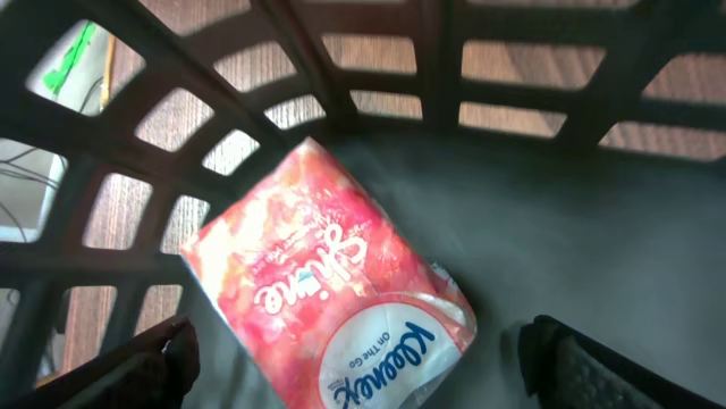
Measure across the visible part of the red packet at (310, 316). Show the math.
Real size ~ 5.2 cm
Endpoints: (257, 363), (401, 238)
Size in pixels = sqrt((401 - 257)**2 + (363 - 238)**2) = 191 px
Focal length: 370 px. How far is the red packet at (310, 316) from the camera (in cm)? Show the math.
Depth = focal length * real size / size in pixels = 370 * 5.2 / 191 = 10.1 cm
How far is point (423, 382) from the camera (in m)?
0.091
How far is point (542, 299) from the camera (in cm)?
11.1
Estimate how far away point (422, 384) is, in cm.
9.1
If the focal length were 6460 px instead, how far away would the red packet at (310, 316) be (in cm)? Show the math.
Depth = focal length * real size / size in pixels = 6460 * 5.2 / 191 = 175.9 cm
